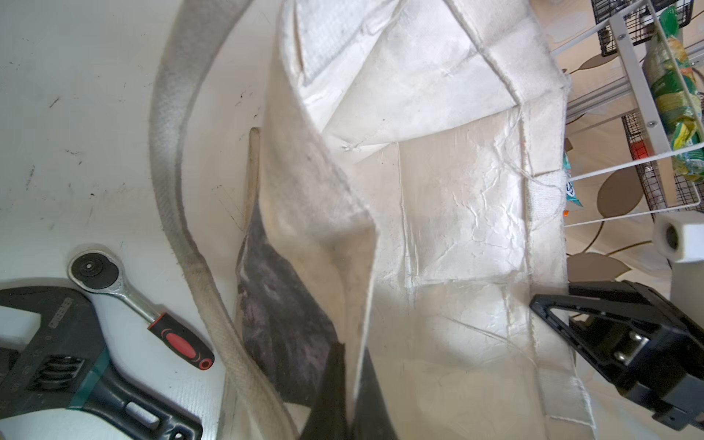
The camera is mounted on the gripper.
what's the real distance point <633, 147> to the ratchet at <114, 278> Approx. 94.2 centimeters
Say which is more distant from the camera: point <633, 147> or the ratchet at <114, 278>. Point <633, 147>
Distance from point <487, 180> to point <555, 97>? Approx. 7.5 centimeters
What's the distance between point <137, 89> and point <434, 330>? Approx. 41.5 centimeters
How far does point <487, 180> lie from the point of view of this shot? Approx. 23.2 centimeters
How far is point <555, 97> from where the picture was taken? Approx. 19.0 centimeters
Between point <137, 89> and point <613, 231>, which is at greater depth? Point <613, 231>
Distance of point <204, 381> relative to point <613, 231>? Approx. 92.6 centimeters
